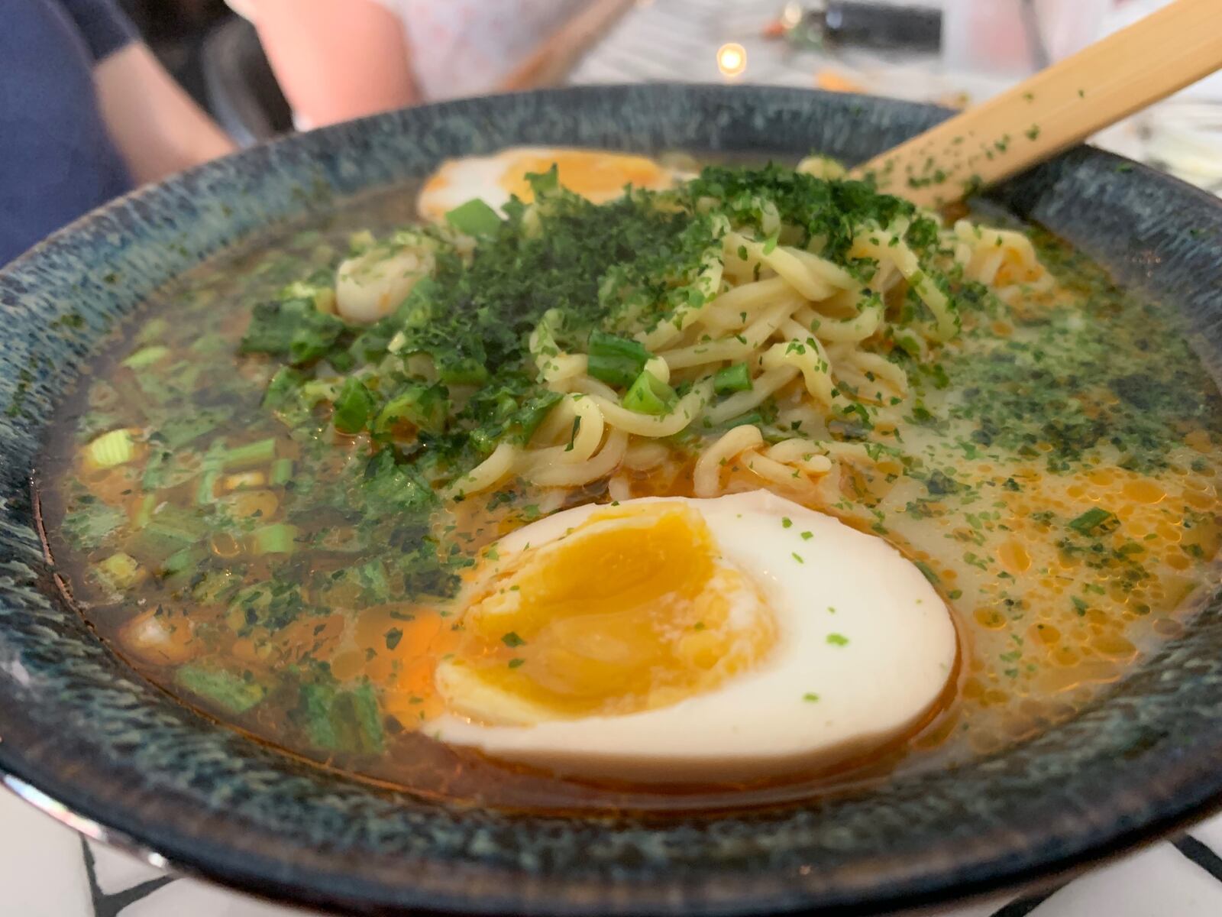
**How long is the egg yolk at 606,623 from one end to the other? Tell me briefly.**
34 mm end to end.

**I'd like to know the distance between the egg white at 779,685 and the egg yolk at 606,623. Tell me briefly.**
Looks like 19 mm.

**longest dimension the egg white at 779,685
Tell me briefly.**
About 52 mm, I think.

